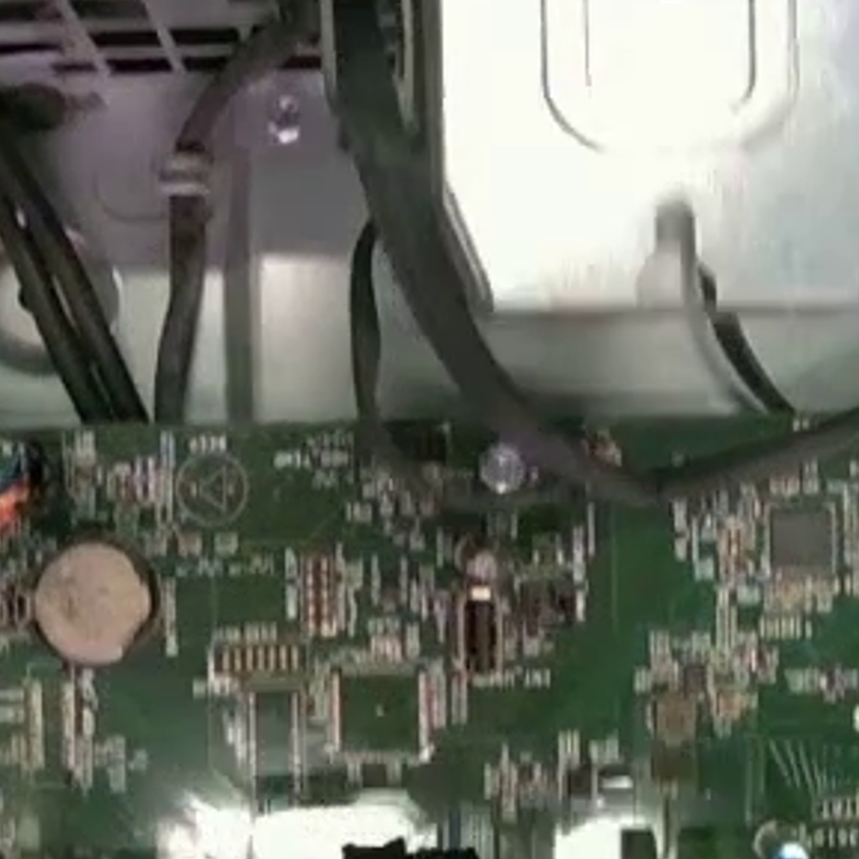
> What horizontal direction, left or right, takes the round coin battery to the bright metal drive cage in this picture?
right
> Can you tell me if the round coin battery is narrow enough for a gripper that opens to 0.05 m? Write 1 for yes and 0 for no.
1
> Which is it for the round coin battery to reach the bright metal drive cage: farther from the camera, or closer to it?
closer
> For moving the bright metal drive cage to the round coin battery, state the direction in the image: up or down.
down
